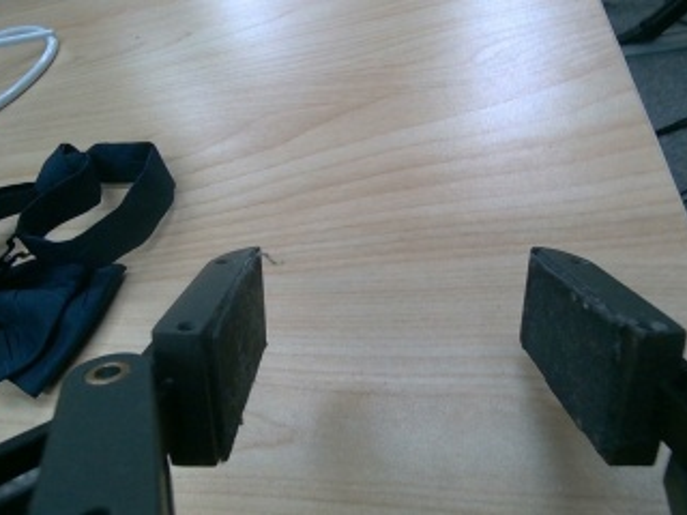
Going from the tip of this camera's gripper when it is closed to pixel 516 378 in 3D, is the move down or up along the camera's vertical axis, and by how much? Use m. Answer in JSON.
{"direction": "down", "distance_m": 0.023}

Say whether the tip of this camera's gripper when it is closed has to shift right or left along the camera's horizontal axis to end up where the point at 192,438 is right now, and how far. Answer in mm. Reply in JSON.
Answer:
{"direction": "left", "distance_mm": 36}

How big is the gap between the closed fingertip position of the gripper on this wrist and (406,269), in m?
0.029

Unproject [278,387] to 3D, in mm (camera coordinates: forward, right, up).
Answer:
(129, -18, -36)

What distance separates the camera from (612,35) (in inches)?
6.92

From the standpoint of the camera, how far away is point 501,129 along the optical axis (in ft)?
0.534

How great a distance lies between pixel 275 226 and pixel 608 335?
0.384 feet

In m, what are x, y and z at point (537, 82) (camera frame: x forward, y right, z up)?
(0.172, 0.073, 0.066)

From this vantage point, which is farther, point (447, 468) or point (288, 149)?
point (288, 149)

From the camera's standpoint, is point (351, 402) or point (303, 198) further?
point (303, 198)

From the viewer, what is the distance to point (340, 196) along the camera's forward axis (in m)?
0.165

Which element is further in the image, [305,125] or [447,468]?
[305,125]

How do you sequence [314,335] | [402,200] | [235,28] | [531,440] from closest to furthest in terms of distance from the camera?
[531,440] → [314,335] → [402,200] → [235,28]

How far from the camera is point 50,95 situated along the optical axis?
0.914ft

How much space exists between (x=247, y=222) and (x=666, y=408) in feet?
0.447

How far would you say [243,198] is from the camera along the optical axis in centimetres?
17.7

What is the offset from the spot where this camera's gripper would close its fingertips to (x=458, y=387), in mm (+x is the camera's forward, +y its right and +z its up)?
(4, 16, -26)

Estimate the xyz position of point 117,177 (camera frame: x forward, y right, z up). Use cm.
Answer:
(19.8, -9.5, 3.4)

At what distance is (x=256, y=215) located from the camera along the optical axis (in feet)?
0.558

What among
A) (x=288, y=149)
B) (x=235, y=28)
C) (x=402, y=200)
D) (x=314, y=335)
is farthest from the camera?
(x=235, y=28)

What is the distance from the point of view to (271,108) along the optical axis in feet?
0.683

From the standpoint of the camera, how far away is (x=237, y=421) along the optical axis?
81 mm

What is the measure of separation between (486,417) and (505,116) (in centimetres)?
10.8

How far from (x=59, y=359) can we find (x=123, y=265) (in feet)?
0.131

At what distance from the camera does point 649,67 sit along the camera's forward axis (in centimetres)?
111.1

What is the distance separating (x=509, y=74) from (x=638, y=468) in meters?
0.143

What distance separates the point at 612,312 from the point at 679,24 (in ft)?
4.808
